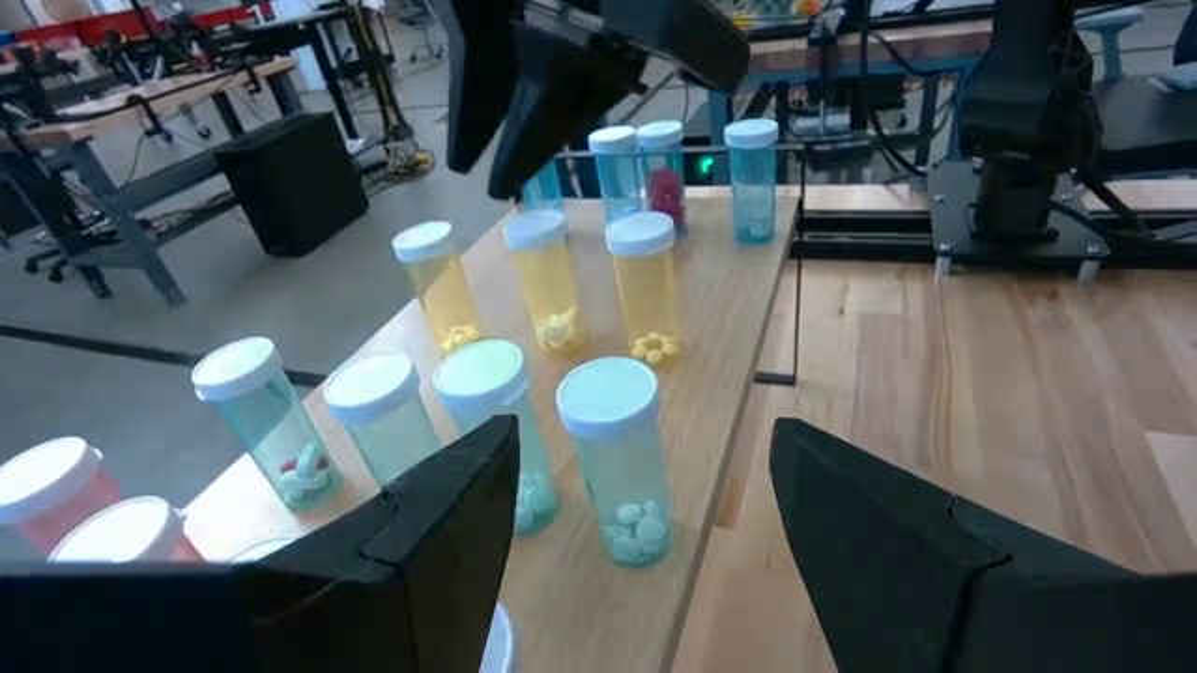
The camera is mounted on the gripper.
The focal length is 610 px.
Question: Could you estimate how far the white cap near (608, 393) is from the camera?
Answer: ~153 mm

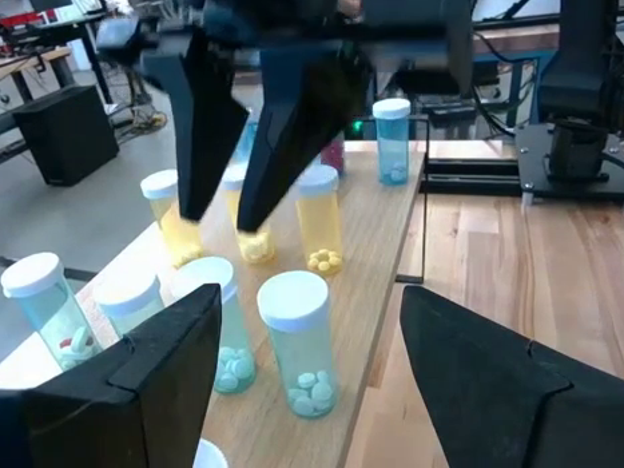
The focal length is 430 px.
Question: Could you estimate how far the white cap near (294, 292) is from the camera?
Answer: ~158 mm

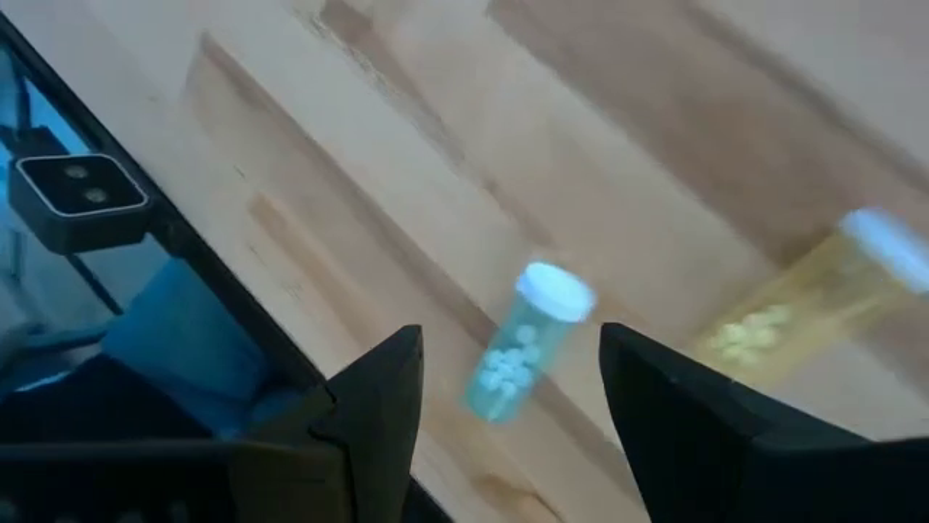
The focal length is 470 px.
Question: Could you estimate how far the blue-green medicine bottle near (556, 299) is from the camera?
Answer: ~168 mm

